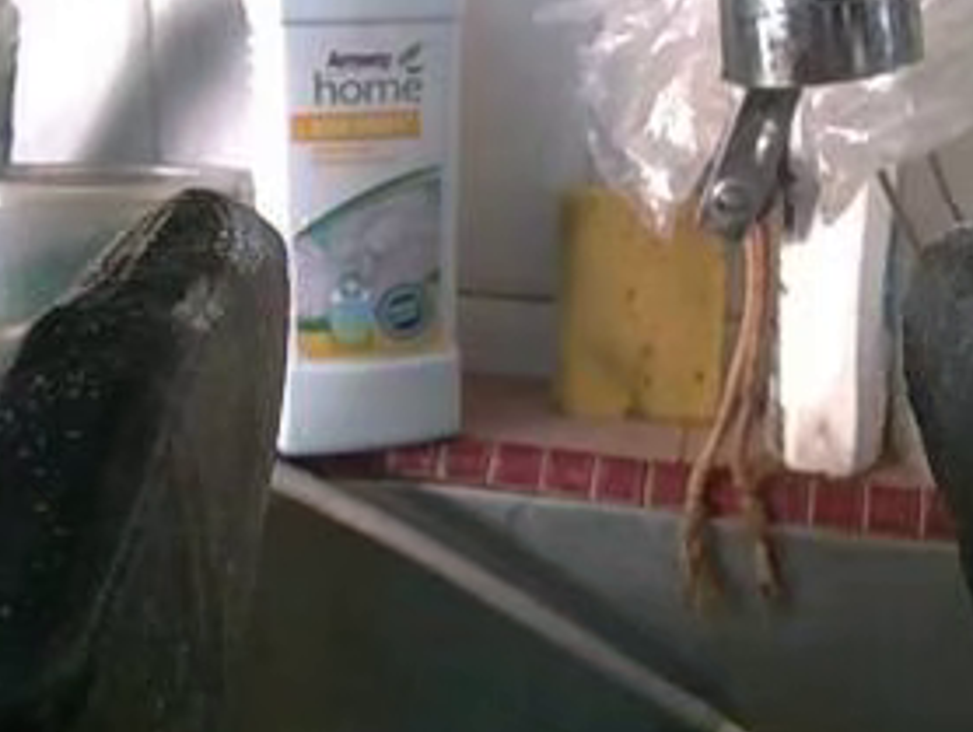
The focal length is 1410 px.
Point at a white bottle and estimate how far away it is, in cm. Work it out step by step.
Position in the image: (358, 1)
Endpoints: (253, 141), (456, 141)
Size in pixels = 456 − 253 = 203 px
Actual size ≈ 7.4 cm
Depth = focal length × actual size ÷ size in pixels = 1410 × 7.4 ÷ 203 = 51.4 cm
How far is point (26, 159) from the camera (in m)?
0.646
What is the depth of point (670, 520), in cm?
51.9
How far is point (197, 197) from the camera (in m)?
0.097
